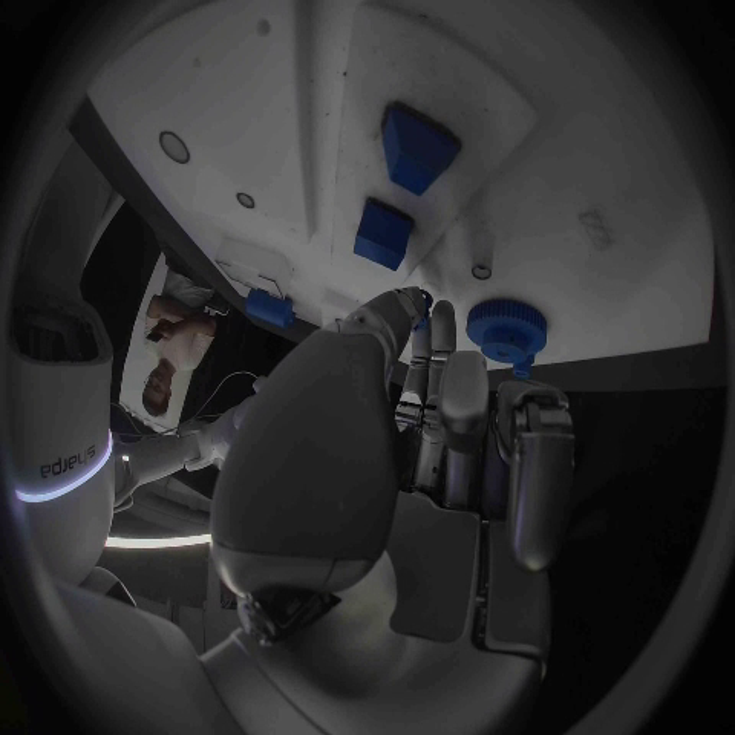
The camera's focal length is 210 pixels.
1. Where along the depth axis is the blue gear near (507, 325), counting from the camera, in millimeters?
124
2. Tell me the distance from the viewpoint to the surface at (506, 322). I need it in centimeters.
12.2
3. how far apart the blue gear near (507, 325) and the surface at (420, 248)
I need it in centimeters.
7.6
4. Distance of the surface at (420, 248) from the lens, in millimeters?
100
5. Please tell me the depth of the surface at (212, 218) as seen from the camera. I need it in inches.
5.1
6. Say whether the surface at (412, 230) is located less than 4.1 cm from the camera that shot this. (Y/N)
N
